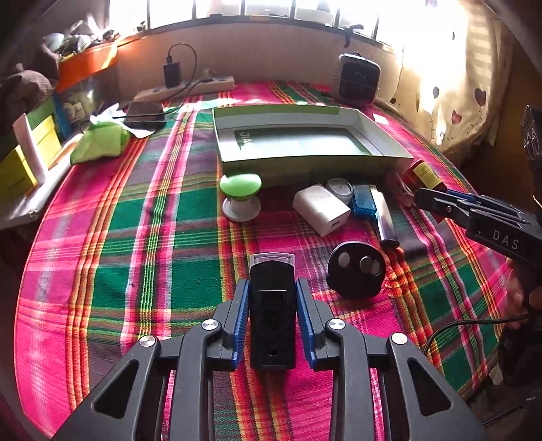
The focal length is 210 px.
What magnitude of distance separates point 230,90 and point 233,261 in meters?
0.452

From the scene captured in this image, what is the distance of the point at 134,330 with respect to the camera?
11.1 centimetres

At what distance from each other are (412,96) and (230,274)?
0.800 meters

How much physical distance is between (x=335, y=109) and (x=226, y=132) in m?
0.182

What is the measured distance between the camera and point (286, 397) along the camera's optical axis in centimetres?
9.6

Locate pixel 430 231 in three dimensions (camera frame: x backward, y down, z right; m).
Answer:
(-0.189, 0.001, 0.184)

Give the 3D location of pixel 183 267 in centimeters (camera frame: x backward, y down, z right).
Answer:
(-14.5, 2.8, -6.5)

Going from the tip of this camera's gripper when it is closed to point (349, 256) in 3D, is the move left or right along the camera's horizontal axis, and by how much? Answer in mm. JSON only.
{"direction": "right", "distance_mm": 55}

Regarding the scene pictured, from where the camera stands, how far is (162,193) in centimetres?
18.9

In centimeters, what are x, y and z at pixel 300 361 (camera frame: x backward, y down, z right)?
(-11.1, 8.1, 1.9)

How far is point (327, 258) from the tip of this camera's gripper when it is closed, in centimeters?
5.5

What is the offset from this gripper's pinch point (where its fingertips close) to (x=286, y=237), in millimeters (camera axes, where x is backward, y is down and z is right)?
(-38, -29, 13)

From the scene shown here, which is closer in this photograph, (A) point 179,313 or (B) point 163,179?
(A) point 179,313

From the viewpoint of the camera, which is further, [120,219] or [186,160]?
[186,160]

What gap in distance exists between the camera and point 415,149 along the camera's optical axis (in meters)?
0.322

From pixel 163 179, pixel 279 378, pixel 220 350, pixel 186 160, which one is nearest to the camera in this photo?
pixel 220 350

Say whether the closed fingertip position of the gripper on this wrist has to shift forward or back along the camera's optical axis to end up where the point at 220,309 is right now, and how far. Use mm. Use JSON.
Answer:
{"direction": "back", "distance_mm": 40}

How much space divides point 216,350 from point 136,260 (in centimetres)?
12.0

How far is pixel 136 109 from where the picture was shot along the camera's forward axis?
289 millimetres

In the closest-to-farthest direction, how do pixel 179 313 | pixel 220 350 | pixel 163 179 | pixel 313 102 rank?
pixel 220 350 → pixel 179 313 → pixel 163 179 → pixel 313 102

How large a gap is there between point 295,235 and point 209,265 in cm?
7.2

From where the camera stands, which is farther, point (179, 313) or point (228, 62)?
point (228, 62)

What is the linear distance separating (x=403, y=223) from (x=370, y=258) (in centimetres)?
9.9

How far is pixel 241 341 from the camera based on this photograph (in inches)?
3.03

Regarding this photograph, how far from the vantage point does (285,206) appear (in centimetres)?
19.0

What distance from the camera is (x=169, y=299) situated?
12.9cm

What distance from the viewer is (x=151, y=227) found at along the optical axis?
0.541 ft
